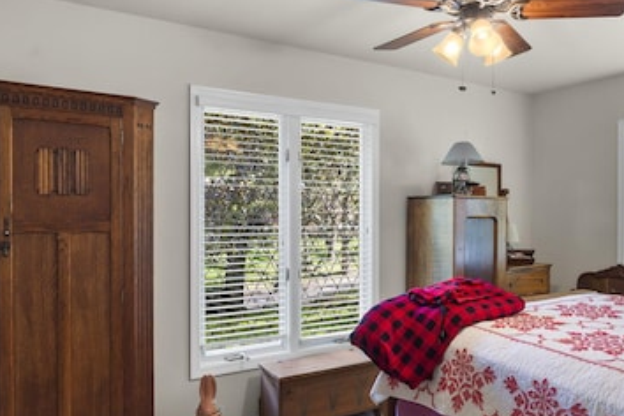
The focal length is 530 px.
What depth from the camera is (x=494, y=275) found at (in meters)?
3.90

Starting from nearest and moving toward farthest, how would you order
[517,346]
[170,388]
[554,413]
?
[554,413], [517,346], [170,388]

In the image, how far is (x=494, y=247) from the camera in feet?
12.7

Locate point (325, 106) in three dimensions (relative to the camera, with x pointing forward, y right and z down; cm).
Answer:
(377, 11, -71)

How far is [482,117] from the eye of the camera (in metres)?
4.50

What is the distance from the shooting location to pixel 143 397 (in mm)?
2827

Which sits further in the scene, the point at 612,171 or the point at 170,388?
the point at 612,171

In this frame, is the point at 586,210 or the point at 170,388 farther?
the point at 586,210

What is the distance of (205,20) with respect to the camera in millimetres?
3265

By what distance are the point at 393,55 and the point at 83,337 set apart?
2585 mm

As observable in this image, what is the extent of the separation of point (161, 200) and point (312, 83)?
50.5 inches

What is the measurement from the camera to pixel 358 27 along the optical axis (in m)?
3.20

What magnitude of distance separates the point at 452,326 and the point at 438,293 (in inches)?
8.9

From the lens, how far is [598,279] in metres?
3.87

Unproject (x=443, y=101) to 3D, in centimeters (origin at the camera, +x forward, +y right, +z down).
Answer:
(427, 109, -87)

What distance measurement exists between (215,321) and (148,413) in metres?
0.73

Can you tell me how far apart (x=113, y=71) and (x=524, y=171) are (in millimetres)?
3474

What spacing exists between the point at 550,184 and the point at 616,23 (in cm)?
197

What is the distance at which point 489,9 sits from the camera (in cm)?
217

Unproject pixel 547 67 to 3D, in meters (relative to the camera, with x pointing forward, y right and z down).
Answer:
(3.86, 1.80, -1.07)

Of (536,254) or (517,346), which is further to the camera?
(536,254)

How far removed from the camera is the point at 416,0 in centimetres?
206

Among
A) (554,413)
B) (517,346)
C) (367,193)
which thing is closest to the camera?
(554,413)
